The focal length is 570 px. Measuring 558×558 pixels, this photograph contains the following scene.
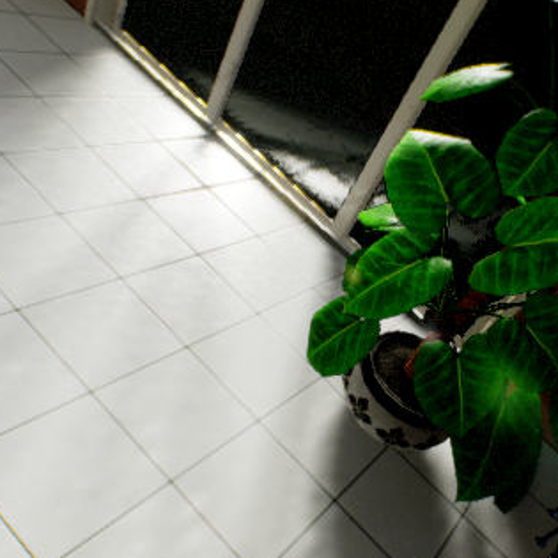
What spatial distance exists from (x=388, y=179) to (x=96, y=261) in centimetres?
167

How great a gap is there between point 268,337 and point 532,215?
174 centimetres

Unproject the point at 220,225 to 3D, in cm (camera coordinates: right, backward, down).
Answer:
(-32, -365, -32)

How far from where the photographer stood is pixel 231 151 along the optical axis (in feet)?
14.3

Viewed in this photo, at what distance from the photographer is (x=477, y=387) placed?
1894 mm

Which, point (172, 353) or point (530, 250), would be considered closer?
point (530, 250)

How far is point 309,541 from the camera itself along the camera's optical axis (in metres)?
2.29

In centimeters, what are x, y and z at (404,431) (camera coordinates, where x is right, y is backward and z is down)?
(59, -255, 71)

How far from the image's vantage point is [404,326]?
3619 millimetres

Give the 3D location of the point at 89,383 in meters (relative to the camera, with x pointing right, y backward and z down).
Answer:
(-0.75, -2.50, 0.43)

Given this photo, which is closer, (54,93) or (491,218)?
(491,218)

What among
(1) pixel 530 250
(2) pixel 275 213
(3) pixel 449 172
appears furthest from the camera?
(2) pixel 275 213

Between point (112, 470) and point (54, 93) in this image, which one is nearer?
point (112, 470)

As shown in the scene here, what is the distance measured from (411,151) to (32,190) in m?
2.11

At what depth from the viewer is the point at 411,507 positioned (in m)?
2.59

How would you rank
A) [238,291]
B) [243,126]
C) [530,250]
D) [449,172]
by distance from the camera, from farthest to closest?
[243,126]
[238,291]
[449,172]
[530,250]

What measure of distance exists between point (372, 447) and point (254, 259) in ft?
4.47

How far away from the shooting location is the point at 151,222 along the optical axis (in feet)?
11.2

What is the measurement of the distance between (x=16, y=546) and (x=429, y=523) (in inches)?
65.5

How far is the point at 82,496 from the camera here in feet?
7.04

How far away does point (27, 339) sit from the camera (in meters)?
2.56

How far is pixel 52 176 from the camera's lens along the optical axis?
3389mm

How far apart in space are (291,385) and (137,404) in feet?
2.47
